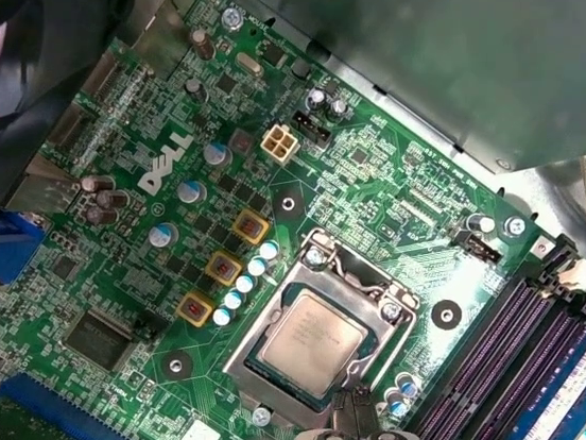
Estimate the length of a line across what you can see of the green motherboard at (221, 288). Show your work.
True size ≈ 16.0 cm
Opposite edges: (117, 433), (360, 96)
Size in the image = √((360 - 117)² + (433 - 96)²) = 415 px
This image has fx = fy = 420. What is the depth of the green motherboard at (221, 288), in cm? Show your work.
Depth = focal length × true size / size in the image = 420 × 16.0 / 415 = 16.2 cm
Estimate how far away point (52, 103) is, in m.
0.10
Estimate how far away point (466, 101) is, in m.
0.13
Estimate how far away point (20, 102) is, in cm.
10.1
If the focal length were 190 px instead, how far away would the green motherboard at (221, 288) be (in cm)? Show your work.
Depth = focal length × true size / size in the image = 190 × 16.0 / 415 = 7.3 cm
